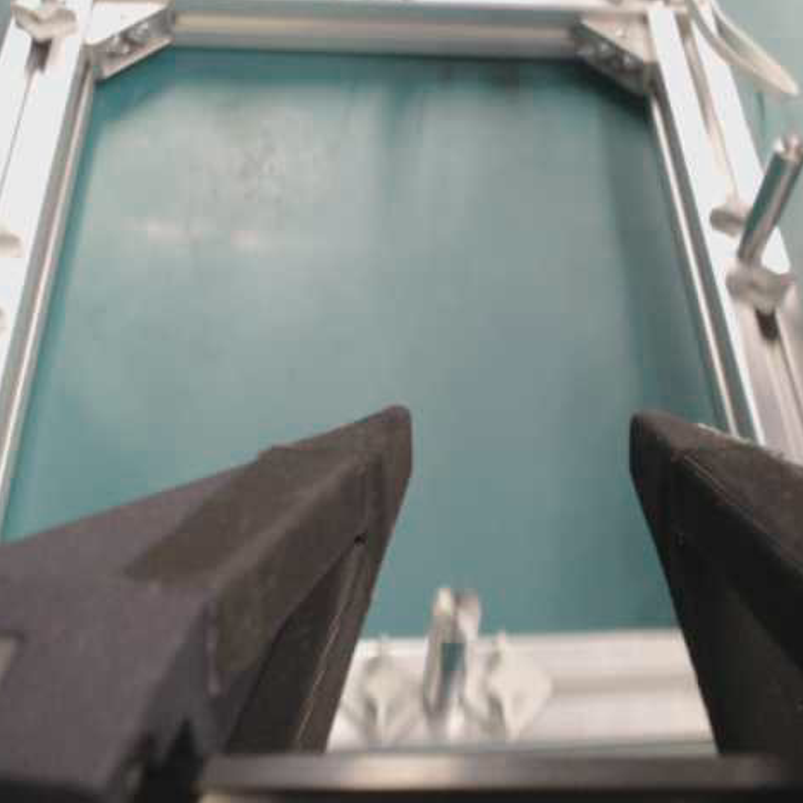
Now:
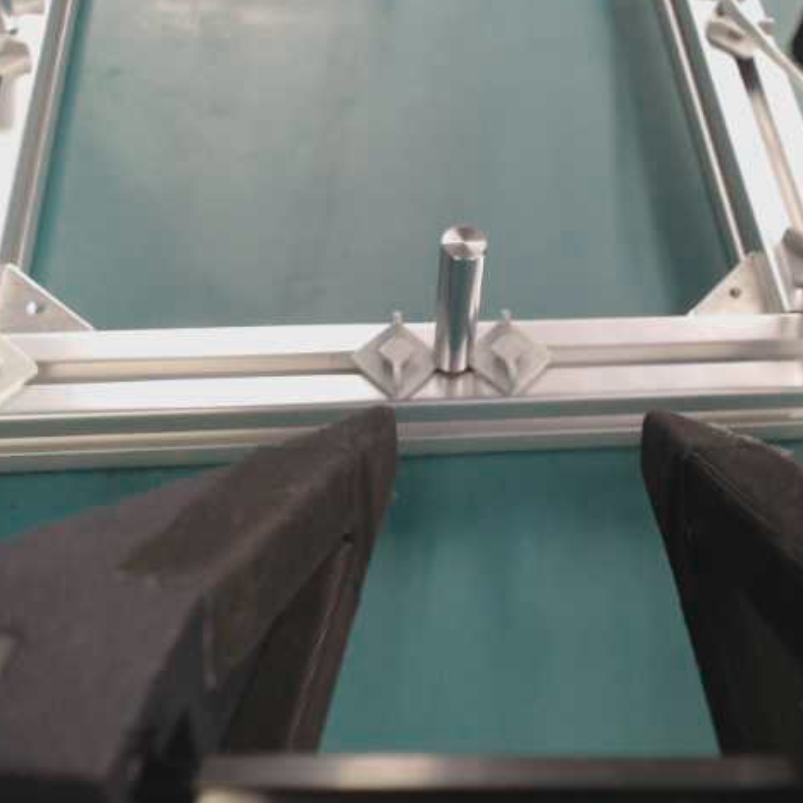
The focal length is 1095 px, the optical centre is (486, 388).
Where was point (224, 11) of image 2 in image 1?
[217, 234]
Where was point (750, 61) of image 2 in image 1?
[771, 315]
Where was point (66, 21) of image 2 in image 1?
[48, 255]
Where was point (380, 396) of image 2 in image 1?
[364, 740]
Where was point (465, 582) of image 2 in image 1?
out of view
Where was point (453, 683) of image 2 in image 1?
out of view
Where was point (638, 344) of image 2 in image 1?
[646, 672]
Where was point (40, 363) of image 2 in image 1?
out of view
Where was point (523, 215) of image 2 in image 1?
[526, 482]
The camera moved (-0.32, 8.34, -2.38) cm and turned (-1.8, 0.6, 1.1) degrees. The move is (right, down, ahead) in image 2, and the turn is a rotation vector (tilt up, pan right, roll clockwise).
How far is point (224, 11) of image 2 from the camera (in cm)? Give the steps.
In image 1: (217, 234)
Lens distortion: small
With the camera's turn undone = (217, 234) rotated by (1.8, -0.6, -1.1) degrees = (200, 204)
Parallax in y = 204 − 11 = 193 px
Pixels from centre = 204 − 388 = -184 px
Depth = (focal length × move down − pixels from centre × move ahead) ÷ parallax = (1095 × 8.34 − (-184) × (-2.38)) ÷ 193 = (9132.3 − 437.92) ÷ 193 = 8694.38 ÷ 193 = 45.0 cm
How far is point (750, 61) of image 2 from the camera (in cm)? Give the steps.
In image 1: (771, 315)
Lens distortion: small
With the camera's turn undone = (771, 315) rotated by (1.8, -0.6, -1.1) degrees = (758, 275)
Parallax in y = 275 − 61 = 214 px
Pixels from centre = 275 − 388 = -113 px
Depth = (focal length × move down − pixels from centre × move ahead) ÷ parallax = (1095 × 8.34 − (-113) × (-2.38)) ÷ 214 = (9132.3 − 268.94) ÷ 214 = 8863.36 ÷ 214 = 41.4 cm
